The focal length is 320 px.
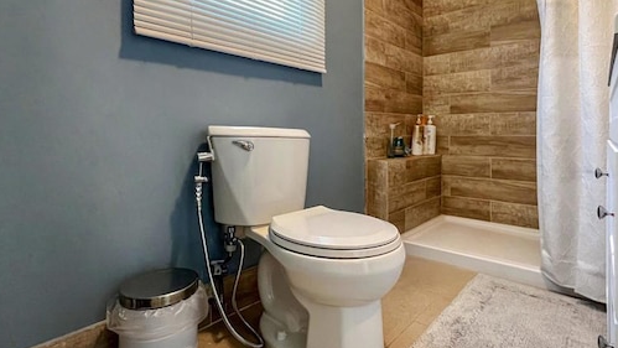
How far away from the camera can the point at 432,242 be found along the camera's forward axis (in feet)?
6.32

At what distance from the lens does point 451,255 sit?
5.69 ft

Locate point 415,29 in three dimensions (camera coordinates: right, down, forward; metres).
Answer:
(0.80, -1.08, 2.30)

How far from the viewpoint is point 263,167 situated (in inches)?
46.9

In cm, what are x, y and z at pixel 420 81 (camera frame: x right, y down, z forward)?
(86, -72, 239)

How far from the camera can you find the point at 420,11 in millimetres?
2351

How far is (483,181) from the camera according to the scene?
2.18 metres

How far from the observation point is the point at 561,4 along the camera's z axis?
1281mm

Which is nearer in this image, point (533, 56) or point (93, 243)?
point (93, 243)

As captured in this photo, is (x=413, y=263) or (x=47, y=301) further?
(x=413, y=263)

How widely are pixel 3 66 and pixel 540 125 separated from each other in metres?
1.89

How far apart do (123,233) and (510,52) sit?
2323mm

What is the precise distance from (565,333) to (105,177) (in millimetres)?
1628

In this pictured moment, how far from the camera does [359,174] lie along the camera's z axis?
188 centimetres

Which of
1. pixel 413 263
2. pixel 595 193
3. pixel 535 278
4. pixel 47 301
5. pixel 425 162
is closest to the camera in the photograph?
pixel 47 301

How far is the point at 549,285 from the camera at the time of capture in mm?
1404

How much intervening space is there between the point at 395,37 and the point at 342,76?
2.19 feet

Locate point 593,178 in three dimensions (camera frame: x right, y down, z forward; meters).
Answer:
(1.14, 0.02, 1.18)

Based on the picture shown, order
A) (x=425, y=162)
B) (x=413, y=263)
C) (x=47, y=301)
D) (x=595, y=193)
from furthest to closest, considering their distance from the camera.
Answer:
(x=425, y=162) → (x=413, y=263) → (x=595, y=193) → (x=47, y=301)

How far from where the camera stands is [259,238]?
114 centimetres

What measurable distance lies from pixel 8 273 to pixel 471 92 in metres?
2.44

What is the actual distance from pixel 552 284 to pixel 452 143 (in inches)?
46.1
